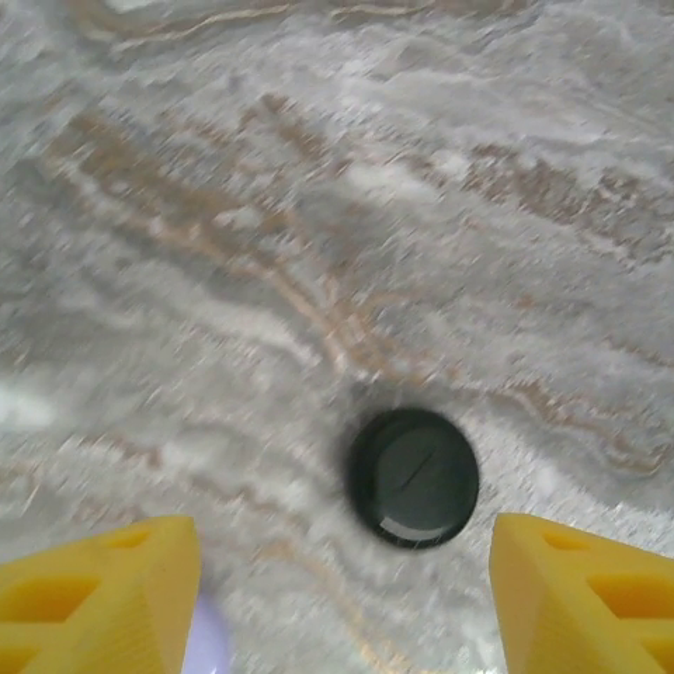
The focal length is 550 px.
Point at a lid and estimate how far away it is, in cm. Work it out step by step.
Position in the image: (414, 466)
Endpoints: (414, 409), (414, 548)
Size in pixels = 548 - 409 = 139 px
True size ≈ 4.6 cm
Depth = focal length * true size / size in pixels = 550 * 4.6 / 139 = 18.2 cm
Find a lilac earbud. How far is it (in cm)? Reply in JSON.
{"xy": [208, 642], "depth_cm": 15.7}
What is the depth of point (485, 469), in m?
0.215
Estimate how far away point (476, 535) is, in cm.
21.0
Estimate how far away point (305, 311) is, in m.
0.200
